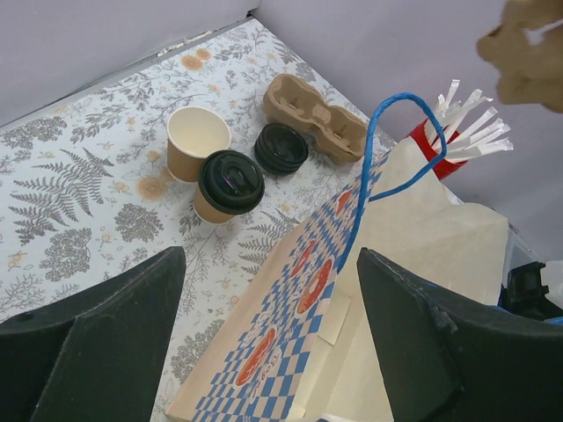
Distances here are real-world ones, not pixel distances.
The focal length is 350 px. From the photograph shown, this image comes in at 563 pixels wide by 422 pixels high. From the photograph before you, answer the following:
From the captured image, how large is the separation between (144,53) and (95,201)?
12.47 inches

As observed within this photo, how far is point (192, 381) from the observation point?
38.4cm

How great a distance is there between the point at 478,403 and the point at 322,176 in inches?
23.55

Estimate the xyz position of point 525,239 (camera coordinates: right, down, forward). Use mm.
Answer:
(613, 62, 832)

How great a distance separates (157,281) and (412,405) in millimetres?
85

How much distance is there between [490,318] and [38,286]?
452mm

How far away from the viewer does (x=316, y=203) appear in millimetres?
615

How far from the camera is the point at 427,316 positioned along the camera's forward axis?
0.272 feet

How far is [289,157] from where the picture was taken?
0.603m

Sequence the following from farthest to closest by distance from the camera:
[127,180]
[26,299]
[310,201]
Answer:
[310,201]
[127,180]
[26,299]

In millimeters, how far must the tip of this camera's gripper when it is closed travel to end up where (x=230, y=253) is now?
363

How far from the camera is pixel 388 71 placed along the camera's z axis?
0.759 meters

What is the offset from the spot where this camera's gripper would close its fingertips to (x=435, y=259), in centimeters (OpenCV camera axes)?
(15.6, 2.6, 18.0)

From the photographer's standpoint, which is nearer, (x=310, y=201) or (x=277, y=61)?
(x=310, y=201)

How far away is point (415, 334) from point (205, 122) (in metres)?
0.467

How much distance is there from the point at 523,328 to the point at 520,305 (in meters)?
0.620

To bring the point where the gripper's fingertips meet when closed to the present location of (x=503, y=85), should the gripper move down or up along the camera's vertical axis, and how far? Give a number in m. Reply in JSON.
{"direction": "up", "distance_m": 0.117}

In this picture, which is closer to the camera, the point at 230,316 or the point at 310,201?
the point at 230,316

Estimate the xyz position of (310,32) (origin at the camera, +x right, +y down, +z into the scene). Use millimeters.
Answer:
(84, -420, 795)

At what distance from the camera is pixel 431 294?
92 millimetres

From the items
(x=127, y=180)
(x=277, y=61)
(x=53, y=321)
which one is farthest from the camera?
(x=277, y=61)

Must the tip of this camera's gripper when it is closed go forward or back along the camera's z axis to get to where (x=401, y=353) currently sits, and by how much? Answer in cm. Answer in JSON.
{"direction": "back", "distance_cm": 4.9}

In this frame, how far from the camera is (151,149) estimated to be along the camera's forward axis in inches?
20.91

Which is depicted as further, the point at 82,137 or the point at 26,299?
the point at 82,137

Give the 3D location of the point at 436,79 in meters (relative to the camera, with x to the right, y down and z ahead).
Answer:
(0.340, -0.282, 0.717)

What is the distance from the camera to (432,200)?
32.2cm

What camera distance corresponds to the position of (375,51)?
0.747 m
